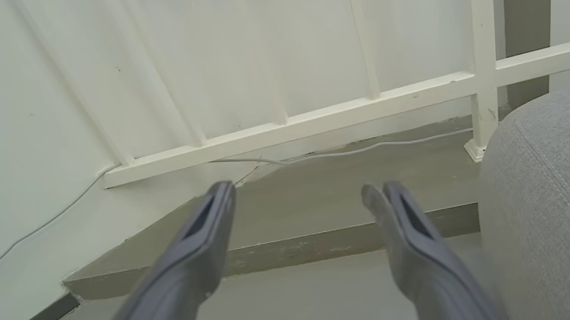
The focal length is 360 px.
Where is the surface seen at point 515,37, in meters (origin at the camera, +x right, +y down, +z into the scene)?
(0.554, -0.295, 0.839)

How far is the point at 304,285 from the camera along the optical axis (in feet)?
2.309

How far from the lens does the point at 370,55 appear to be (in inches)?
26.03

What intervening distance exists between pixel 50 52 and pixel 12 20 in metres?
0.086

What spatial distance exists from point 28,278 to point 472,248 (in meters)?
0.954

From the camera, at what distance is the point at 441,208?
0.650 m

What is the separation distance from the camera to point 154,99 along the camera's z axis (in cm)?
90.4

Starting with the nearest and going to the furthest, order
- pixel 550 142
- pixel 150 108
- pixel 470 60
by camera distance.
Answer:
1. pixel 550 142
2. pixel 470 60
3. pixel 150 108

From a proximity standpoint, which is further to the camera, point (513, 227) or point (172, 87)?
point (172, 87)

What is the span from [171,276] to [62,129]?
2.834 ft

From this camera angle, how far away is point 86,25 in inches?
30.84

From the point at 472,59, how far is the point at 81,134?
832mm

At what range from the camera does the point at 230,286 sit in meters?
0.769

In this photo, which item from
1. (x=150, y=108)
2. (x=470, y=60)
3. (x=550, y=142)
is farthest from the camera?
(x=150, y=108)

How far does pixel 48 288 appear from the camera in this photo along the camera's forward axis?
33.57 inches

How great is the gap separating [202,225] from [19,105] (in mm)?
848

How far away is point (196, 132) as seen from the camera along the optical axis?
2.565ft

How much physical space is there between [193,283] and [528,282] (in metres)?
0.348

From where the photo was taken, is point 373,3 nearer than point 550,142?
No

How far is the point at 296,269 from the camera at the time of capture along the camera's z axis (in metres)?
0.747

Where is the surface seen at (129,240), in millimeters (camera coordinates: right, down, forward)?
(-402, 210, 935)

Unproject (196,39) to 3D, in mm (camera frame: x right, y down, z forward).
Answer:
(-224, -309, 924)

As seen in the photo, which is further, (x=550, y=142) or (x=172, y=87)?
(x=172, y=87)
